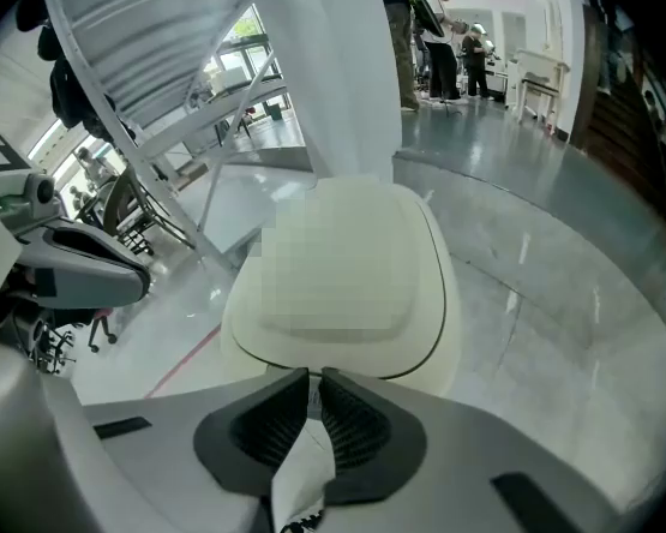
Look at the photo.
viewer distance to the point at (287, 169): 96.8 cm.
the point at (287, 169) / the point at (233, 125) distance: 60.1 cm.
farther from viewpoint the point at (193, 304) vs the point at (473, 376): The point at (193, 304).
the point at (233, 125) distance from lens: 39.1 cm.
farthest of the point at (340, 113) and the point at (481, 331): The point at (481, 331).
depth to the point at (193, 231): 45.1 cm.
